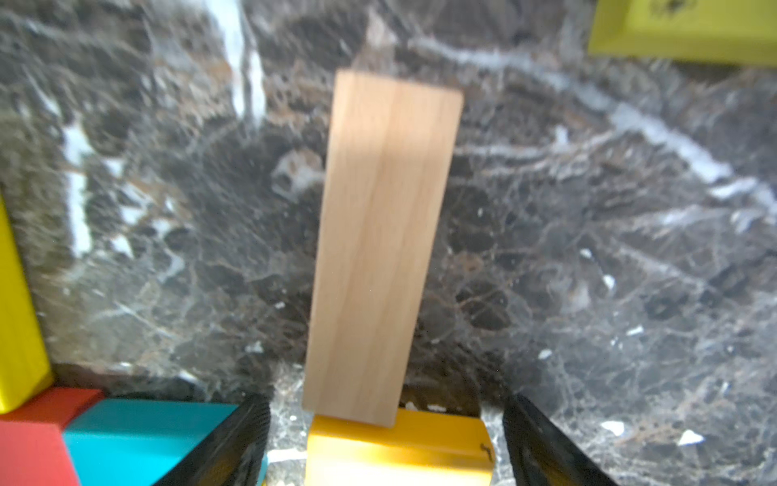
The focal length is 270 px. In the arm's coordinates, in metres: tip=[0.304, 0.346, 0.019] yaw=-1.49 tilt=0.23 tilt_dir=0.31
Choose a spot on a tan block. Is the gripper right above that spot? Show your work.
Tan block: at (378, 235)
Spot straight below the gripper: (386, 405)
Gap right in the picture ≈ -0.002 m
Gap up in the picture ≈ 0.058 m
Picture right, in the arm's axes = (cos(yaw), sin(yaw)) = (cos(-1.49), sin(-1.49)) = (0.081, -0.997)
Picture up, in the arm's axes = (-sin(yaw), cos(yaw)) = (0.997, 0.081)
Move = gap right × picture right + gap up × picture up = -0.002 × (0.081, -0.997) + 0.058 × (0.997, 0.081) = (0.058, 0.007) m
Target = tip + move = (0.304, 0.346) + (0.058, 0.007) = (0.362, 0.353) m
Distance to move = √(0.058² + 0.007²) = 0.058 m
Lined up (within 0.02 m)? 0.058 ≥ 0.02, so no
